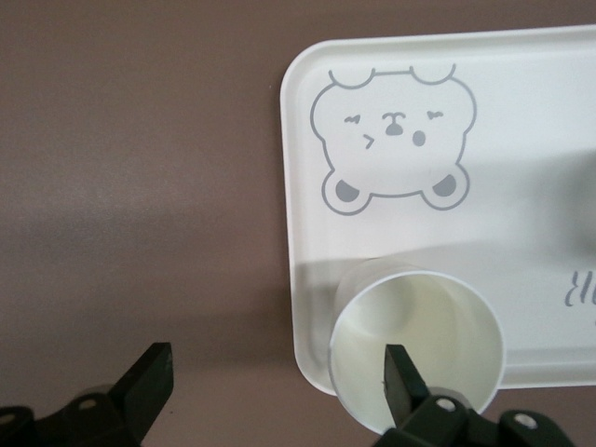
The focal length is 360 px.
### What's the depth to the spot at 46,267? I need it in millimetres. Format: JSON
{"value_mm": 242}

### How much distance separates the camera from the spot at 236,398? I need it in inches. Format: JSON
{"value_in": 9.8}

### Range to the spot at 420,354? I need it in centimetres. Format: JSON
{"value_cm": 21.9}

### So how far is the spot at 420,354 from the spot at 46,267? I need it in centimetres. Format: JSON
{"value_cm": 25.1}

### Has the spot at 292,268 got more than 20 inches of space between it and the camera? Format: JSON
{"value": false}

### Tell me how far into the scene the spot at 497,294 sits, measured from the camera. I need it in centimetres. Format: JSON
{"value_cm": 23.6}

